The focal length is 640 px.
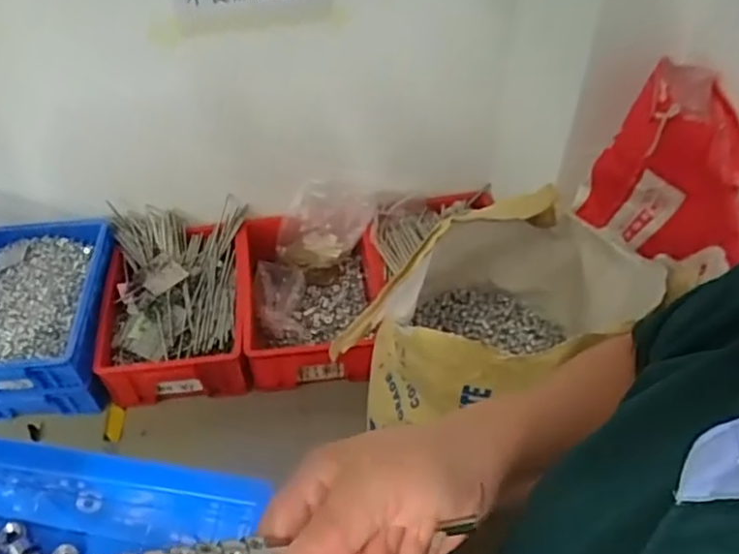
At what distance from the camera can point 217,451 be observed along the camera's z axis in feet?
4.641

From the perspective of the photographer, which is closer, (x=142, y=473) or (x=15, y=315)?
(x=142, y=473)

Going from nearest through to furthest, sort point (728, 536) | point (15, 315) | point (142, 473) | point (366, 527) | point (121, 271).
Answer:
point (728, 536), point (366, 527), point (142, 473), point (15, 315), point (121, 271)

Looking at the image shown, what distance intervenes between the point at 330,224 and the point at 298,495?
4.097 ft

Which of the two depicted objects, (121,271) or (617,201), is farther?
(121,271)

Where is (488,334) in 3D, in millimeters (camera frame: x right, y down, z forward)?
(193, 94, 1069)

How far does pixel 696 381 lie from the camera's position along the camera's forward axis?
0.259m

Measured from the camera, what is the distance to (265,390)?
4.591 ft

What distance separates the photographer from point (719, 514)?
0.671 ft

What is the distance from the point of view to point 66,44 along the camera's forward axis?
1.378m

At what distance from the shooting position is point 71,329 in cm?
133.4

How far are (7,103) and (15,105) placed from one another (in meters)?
0.018

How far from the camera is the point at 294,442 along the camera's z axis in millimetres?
1429

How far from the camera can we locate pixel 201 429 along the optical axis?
140.1 centimetres

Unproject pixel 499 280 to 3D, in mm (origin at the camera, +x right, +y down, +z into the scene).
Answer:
(216, 6, 1101)

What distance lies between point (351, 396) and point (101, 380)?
53.7cm

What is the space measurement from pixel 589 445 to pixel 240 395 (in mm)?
1178

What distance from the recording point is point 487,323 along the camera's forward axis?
1.091 m

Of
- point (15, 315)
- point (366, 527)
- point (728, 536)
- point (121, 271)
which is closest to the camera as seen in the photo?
point (728, 536)

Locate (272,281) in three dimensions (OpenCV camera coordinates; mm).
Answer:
(-245, 11, 1601)

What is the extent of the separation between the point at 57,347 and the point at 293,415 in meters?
0.527

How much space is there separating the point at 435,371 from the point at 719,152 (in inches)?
18.68

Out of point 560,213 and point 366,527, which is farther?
point 560,213
